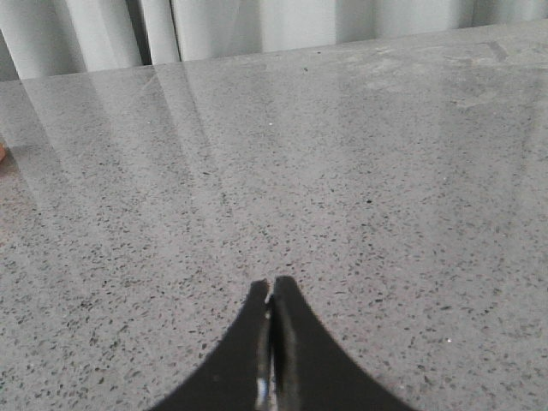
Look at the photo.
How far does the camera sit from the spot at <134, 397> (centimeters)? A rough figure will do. 16cm
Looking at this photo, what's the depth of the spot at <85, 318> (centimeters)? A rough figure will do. 20cm
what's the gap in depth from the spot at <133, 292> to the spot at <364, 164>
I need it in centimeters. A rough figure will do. 8cm
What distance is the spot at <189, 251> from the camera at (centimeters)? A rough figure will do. 24cm
